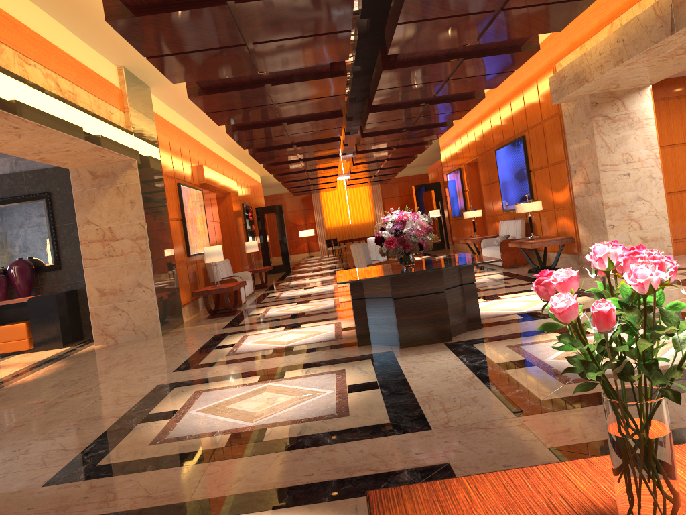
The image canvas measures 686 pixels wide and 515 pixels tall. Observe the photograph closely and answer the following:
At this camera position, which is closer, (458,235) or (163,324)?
(163,324)

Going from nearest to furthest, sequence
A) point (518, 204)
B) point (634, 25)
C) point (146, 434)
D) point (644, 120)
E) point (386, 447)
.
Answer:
1. point (386, 447)
2. point (146, 434)
3. point (634, 25)
4. point (644, 120)
5. point (518, 204)

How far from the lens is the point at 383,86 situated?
8.94 m

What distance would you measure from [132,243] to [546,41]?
7597 mm

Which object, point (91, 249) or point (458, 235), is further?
point (458, 235)

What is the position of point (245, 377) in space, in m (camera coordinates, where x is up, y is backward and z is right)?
(-1.34, -5.53, -0.91)

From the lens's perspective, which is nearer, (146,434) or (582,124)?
(146,434)

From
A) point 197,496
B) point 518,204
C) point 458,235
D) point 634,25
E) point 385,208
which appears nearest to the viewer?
point 197,496

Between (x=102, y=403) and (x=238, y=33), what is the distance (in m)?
3.69

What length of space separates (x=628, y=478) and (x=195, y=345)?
23.5 feet

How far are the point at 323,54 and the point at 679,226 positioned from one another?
700 centimetres

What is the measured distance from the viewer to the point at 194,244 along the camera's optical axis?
12072mm

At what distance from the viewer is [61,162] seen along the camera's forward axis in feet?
27.7

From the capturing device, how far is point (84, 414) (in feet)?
16.3

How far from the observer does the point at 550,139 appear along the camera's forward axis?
10.5 metres

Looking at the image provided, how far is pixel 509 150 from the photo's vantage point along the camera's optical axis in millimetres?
12696

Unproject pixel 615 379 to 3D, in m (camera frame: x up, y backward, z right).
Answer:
(-0.28, -1.15, 0.53)

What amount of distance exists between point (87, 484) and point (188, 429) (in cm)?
86

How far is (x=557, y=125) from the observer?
33.2 feet

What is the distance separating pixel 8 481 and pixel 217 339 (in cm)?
444

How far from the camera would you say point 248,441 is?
3723 millimetres

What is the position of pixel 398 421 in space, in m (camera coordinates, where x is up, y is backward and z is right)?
(-1.17, -3.70, 0.35)

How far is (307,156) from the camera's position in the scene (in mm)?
15645
